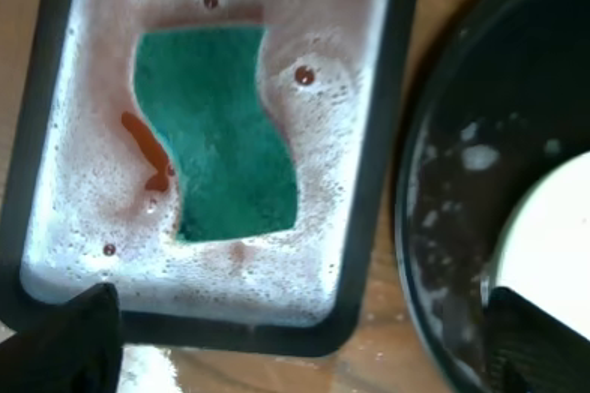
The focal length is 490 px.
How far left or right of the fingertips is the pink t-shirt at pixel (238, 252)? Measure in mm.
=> no pink t-shirt visible
Locate the green sponge and estimate the distance from the camera (mm).
=> (216, 129), 261 millimetres
Where in the image do you see the soapy rectangular tray, and how far from the camera (in mm)?
=> (404, 48), 303 millimetres
